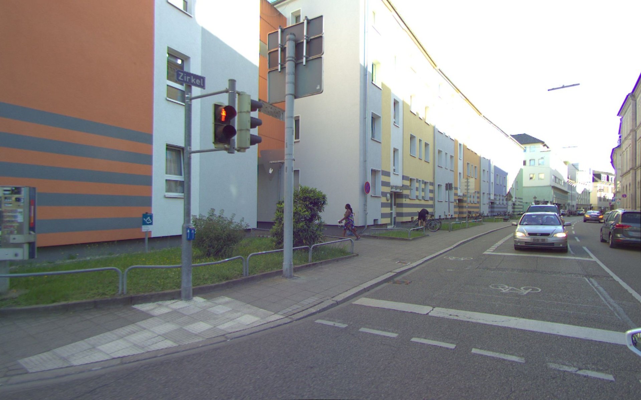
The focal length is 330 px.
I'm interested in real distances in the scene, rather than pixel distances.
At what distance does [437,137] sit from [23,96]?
26.1m

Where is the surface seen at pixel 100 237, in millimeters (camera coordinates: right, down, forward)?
(-5520, 833, 8164)

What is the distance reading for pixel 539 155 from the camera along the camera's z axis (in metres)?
71.0

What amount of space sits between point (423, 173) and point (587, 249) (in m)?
13.1

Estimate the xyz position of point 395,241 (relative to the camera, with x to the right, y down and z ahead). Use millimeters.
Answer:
(2954, 1549, 13458)

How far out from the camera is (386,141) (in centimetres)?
1834

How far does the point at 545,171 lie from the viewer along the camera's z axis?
70.3 metres

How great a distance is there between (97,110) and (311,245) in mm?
6368

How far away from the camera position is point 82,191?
25.5 feet

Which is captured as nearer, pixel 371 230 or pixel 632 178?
pixel 371 230

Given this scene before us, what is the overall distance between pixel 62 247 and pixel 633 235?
1869 centimetres

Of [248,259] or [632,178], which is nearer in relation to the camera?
[248,259]

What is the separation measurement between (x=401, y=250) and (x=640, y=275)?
6.00 metres

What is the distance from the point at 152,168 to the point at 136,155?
1.81 feet

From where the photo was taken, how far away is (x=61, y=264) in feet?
22.7

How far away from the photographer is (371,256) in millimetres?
9974

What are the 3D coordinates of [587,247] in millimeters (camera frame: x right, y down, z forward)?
(9928, 1645, 12344)

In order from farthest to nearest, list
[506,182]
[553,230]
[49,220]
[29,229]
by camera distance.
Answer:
[506,182]
[553,230]
[49,220]
[29,229]

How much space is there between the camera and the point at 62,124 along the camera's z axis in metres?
7.41

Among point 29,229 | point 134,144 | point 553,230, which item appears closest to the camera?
point 29,229

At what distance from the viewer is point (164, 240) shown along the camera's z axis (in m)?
9.90

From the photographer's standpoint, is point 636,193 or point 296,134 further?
point 636,193

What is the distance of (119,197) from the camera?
8.56m
